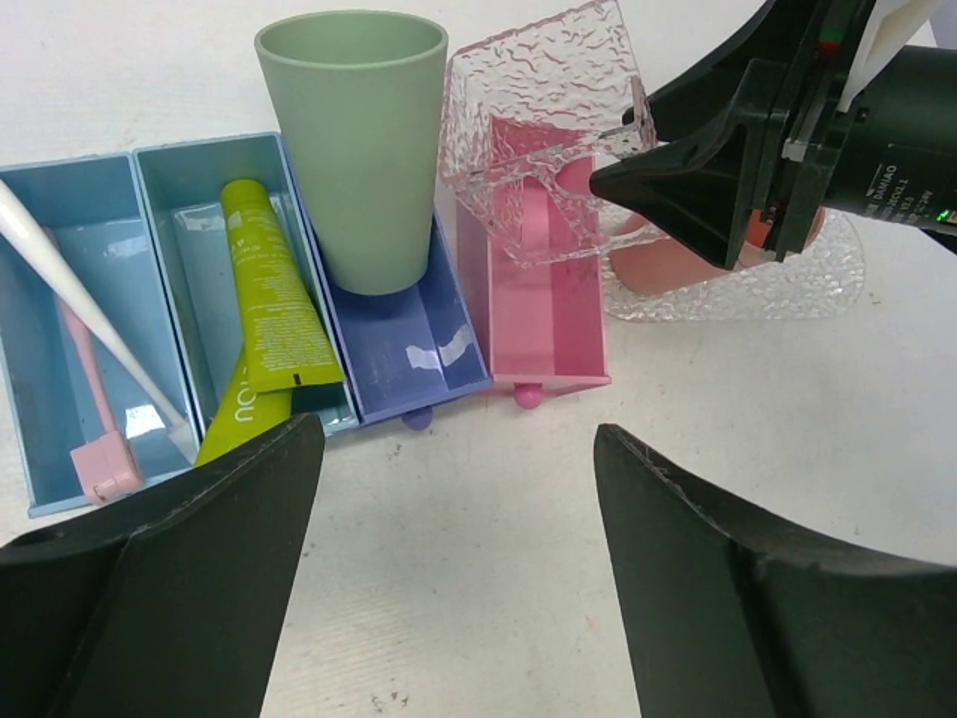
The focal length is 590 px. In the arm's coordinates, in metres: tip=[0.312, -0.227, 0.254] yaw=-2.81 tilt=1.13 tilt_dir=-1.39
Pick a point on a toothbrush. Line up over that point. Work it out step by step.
Toothbrush: pixel (100, 328)
Going straight down, the gripper lands at: (356, 470)
Offset right in the picture ≈ -0.140 m
Offset up in the picture ≈ 0.066 m
Picture right, in the arm's axes = (cos(yaw), sin(yaw)) = (cos(-2.81), sin(-2.81)) = (-0.946, -0.326)
Picture up, in the arm's axes = (-sin(yaw), cos(yaw)) = (0.326, -0.946)
Move = offset right × picture right + offset up × picture up = -0.140 × (-0.946, -0.326) + 0.066 × (0.326, -0.946) = (0.154, -0.017) m
New position = tip + move = (0.312, -0.227) + (0.154, -0.017) = (0.466, -0.244) m
Distance to move = √(0.154² + (-0.017)²) = 0.155 m
Lined up before moving (within 0.02 m)? 0.155 ≥ 0.02, so no
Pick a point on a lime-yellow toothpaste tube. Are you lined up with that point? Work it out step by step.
Lime-yellow toothpaste tube: pixel (290, 352)
Going straight down, the gripper lands at: (356, 470)
Offset right in the picture ≈ -0.045 m
Offset up in the picture ≈ 0.054 m
Picture right, in the arm's axes = (cos(yaw), sin(yaw)) = (cos(-2.81), sin(-2.81)) = (-0.946, -0.326)
Picture up, in the arm's axes = (-sin(yaw), cos(yaw)) = (0.326, -0.946)
Move = offset right × picture right + offset up × picture up = -0.045 × (-0.946, -0.326) + 0.054 × (0.326, -0.946) = (0.060, -0.036) m
New position = tip + move = (0.312, -0.227) + (0.060, -0.036) = (0.372, -0.263) m
Distance to move = √(0.060² + (-0.036)²) = 0.070 m
Lined up (within 0.02 m)? 0.070 ≥ 0.02, so no
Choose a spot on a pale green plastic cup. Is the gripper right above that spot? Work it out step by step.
Pale green plastic cup: pixel (353, 75)
Going straight down, the gripper lands at: (356, 470)
Offset right in the picture ≈ -0.028 m
Offset up in the picture ≈ 0.155 m
Picture right, in the arm's axes = (cos(yaw), sin(yaw)) = (cos(-2.81), sin(-2.81)) = (-0.946, -0.326)
Picture up, in the arm's axes = (-sin(yaw), cos(yaw)) = (0.326, -0.946)
Move = offset right × picture right + offset up × picture up = -0.028 × (-0.946, -0.326) + 0.155 × (0.326, -0.946) = (0.077, -0.138) m
New position = tip + move = (0.312, -0.227) + (0.077, -0.138) = (0.389, -0.365) m
Distance to move = √(0.077² + (-0.138)²) = 0.158 m
Lined up (within 0.02 m)? 0.158 ≥ 0.02, so no
